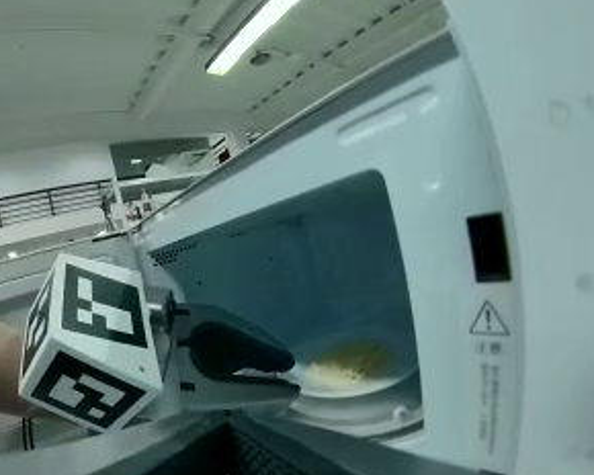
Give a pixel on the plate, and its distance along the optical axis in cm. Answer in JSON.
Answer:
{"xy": [357, 373], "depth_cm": 27.1}

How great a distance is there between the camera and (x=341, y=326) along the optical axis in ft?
1.52

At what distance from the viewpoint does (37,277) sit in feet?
0.78

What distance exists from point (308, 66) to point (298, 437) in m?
3.92

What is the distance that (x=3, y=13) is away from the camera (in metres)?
1.16

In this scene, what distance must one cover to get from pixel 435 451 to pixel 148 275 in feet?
1.00

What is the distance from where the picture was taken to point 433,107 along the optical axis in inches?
3.76

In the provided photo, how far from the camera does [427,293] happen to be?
11.1 cm

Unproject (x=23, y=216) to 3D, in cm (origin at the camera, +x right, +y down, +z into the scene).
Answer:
(-361.5, -36.9, 312.1)

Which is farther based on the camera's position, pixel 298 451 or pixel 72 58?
pixel 72 58

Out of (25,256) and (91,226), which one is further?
(91,226)

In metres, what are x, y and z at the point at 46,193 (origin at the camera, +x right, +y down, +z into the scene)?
(-3.308, -0.670, 3.263)

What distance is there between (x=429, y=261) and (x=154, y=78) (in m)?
3.22

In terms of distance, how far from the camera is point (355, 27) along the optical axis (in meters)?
2.90

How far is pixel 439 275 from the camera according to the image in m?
0.11

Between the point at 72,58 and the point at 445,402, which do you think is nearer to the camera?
the point at 445,402

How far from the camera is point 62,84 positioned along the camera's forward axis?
82.60 inches

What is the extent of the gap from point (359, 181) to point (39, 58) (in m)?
2.85
